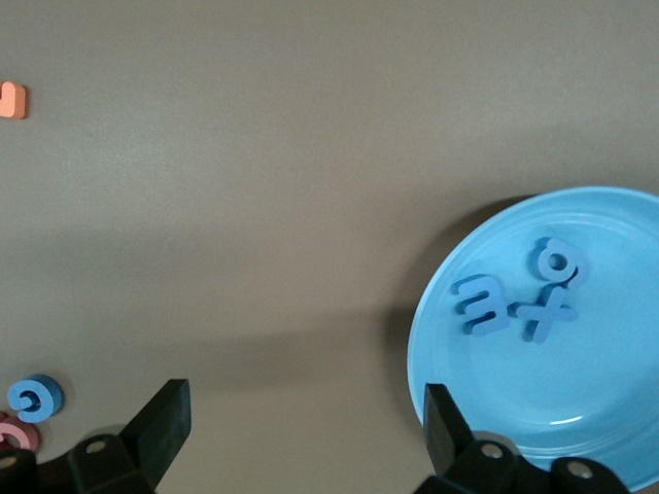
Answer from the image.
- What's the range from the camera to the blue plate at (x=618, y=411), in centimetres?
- ~25.8 cm
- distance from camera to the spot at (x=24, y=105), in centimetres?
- ~24.0 cm
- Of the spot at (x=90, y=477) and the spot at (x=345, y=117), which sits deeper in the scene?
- The spot at (x=345, y=117)
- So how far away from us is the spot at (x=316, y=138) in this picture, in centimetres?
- ~23.9 cm
